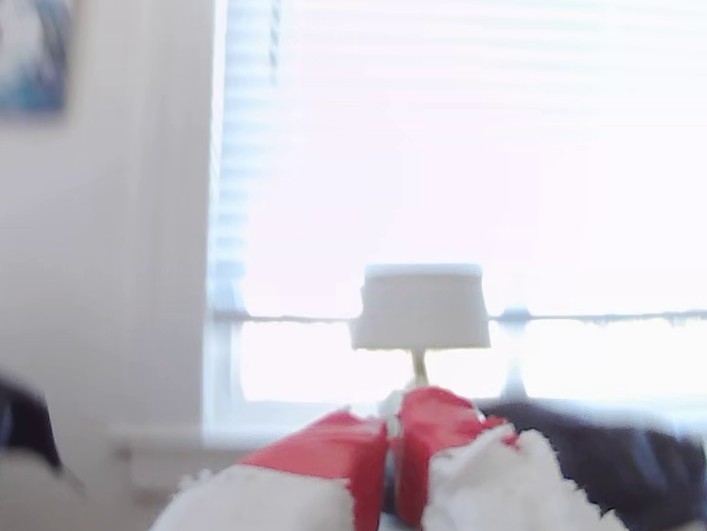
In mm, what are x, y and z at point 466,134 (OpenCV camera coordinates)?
(122, -140, 1203)

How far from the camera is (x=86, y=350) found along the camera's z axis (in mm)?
1119

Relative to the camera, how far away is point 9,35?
114.1 cm

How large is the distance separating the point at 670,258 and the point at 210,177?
0.513 meters

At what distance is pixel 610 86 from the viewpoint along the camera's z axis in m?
1.233

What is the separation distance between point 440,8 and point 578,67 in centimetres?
17.0

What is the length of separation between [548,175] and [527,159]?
29mm

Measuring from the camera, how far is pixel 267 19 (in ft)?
3.902

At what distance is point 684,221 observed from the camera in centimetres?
122.5

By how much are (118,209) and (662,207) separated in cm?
59.4

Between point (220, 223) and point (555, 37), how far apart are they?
16.89 inches

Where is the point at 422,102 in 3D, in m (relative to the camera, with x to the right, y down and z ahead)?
(0.074, -0.174, 1.201)

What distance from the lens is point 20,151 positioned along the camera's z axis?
1129 mm

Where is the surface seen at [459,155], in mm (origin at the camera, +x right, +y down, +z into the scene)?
(114, -117, 1200)

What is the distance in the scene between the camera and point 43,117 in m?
1.137

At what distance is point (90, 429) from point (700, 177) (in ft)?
2.379

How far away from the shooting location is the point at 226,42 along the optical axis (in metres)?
1.176

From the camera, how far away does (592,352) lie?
3.918 feet
